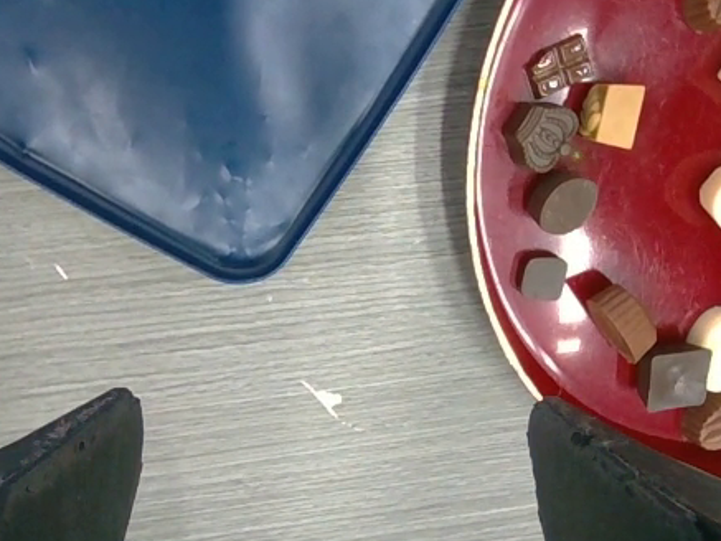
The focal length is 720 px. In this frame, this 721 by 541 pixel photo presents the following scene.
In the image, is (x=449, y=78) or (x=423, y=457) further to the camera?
(x=423, y=457)

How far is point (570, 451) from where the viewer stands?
12.0cm

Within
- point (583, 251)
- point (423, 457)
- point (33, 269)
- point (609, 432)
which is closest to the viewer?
point (609, 432)

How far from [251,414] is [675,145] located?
0.210m

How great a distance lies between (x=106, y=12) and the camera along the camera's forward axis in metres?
0.253

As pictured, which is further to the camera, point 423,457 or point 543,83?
point 423,457

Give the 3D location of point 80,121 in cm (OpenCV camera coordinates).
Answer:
(-10.3, -5.4, 26.2)

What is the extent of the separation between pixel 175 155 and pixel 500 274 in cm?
13.8

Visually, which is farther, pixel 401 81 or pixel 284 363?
pixel 284 363

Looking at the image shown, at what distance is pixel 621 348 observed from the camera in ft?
1.008

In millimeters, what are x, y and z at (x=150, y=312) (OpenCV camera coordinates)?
(-86, 17, 289)

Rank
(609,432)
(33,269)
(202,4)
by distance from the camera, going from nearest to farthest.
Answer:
(609,432), (202,4), (33,269)

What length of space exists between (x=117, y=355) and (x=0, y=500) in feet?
0.704

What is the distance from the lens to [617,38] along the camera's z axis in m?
0.281

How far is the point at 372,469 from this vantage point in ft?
1.067

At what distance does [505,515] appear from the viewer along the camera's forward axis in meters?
0.343

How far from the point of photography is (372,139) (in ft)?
0.885

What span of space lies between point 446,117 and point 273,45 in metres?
0.071

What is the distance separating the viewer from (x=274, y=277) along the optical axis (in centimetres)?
29.2

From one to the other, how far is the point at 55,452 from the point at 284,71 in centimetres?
19.3

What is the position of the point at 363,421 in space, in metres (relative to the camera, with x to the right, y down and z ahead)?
(0.001, 0.068, 0.317)

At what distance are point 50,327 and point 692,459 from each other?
0.964 feet

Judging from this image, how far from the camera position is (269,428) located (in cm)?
31.2
